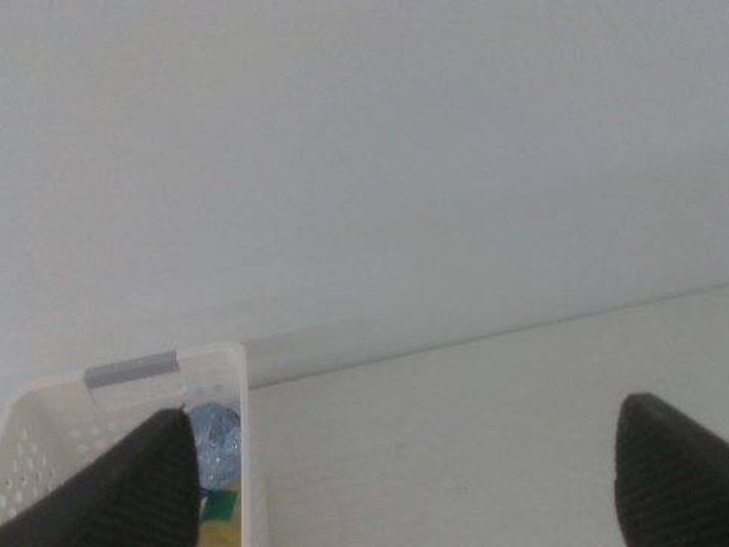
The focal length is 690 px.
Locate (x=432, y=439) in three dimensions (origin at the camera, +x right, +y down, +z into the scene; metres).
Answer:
(0.063, 0.156, 0.641)

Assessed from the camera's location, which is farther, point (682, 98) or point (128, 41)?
point (682, 98)

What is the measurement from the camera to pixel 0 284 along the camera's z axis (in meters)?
0.607

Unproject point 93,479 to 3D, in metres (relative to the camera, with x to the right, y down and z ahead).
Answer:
(-0.036, 0.027, 0.092)

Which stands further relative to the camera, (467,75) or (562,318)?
(562,318)

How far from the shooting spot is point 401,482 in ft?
1.991

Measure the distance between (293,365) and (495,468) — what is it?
0.792ft

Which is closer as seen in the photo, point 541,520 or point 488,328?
point 541,520

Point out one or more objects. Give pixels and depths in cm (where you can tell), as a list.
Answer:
- yellow juice bottle (219, 534)
- dustbin (72, 432): 57.4 cm
- water bottle (217, 433)

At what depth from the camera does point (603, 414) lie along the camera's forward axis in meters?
0.638

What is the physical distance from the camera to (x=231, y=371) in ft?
1.868

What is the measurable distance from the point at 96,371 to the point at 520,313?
1.427ft

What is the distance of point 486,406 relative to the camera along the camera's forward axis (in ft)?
2.181

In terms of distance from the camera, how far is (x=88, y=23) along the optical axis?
0.504 m

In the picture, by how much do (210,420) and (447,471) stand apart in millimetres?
211

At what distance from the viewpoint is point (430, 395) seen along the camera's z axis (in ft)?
2.253

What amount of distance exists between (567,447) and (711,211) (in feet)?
1.002

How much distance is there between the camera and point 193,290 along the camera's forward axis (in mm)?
652
